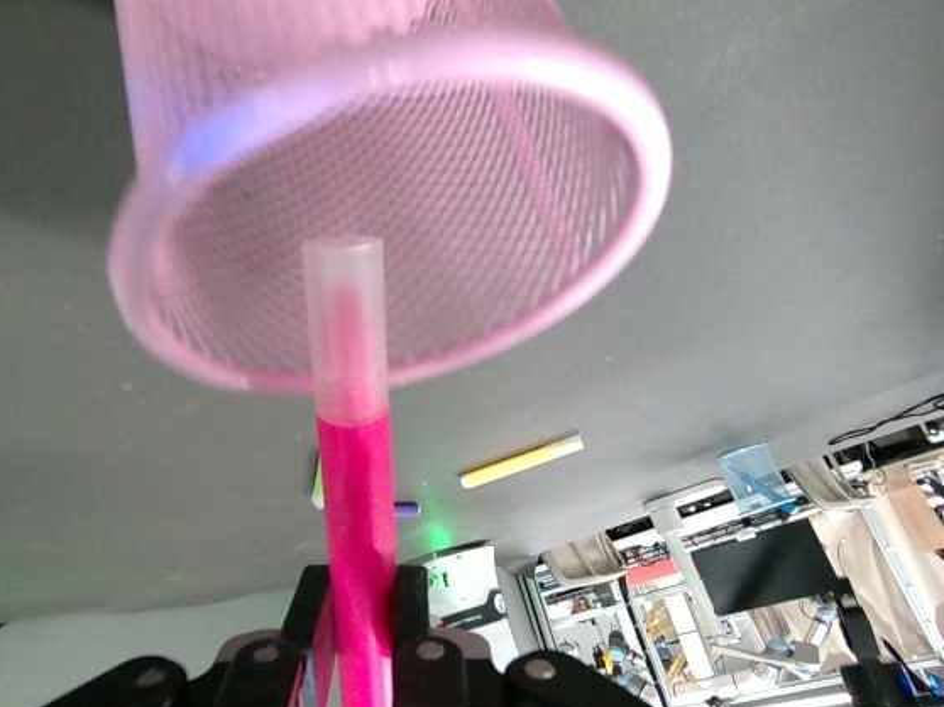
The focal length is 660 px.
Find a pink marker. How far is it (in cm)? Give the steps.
Position in the image: (354, 567)
Edge pixels: (324, 506), (392, 502)
Size in pixels = sqrt((392 - 324)^2 + (506 - 502)^2) = 68 px
Actual size ≈ 1.5 cm
Distance = focal length * actual size / size in pixels = 660 * 1.5 / 68 = 14.6 cm
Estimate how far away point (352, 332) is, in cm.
13.4
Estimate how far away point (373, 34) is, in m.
0.083
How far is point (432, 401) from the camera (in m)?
0.451
